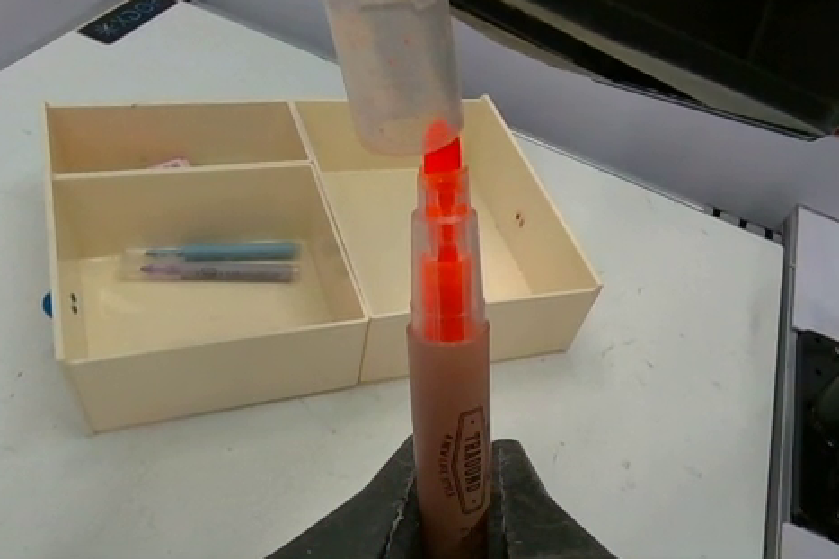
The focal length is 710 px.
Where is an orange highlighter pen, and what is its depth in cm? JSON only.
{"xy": [446, 315], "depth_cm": 8.8}
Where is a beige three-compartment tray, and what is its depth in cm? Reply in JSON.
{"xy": [151, 351], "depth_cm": 37.6}
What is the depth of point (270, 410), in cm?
45.3
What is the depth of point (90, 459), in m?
0.41
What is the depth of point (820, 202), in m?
0.74
